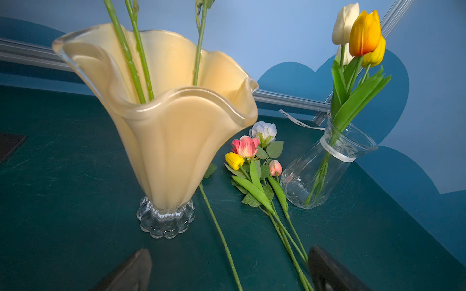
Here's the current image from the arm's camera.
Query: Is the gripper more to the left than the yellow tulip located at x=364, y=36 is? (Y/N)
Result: Y.
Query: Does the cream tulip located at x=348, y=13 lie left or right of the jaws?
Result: Pretty sure it's right.
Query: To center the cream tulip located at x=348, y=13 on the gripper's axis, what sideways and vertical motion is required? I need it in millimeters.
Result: To line the gripper up with the cream tulip located at x=348, y=13 in its own frame, it should move 170 mm right and 152 mm up.
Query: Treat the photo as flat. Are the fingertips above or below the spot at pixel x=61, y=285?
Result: In the photo, the fingertips are above the spot at pixel x=61, y=285.
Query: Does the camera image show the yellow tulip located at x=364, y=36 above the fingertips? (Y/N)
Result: Y.
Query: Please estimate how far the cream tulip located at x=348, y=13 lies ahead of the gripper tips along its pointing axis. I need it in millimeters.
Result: About 232 mm.
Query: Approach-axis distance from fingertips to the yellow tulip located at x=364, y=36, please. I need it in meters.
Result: 0.184 m from the fingertips.
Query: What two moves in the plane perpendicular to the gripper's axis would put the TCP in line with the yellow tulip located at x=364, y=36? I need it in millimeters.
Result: Move the gripper 170 mm right and 119 mm up.
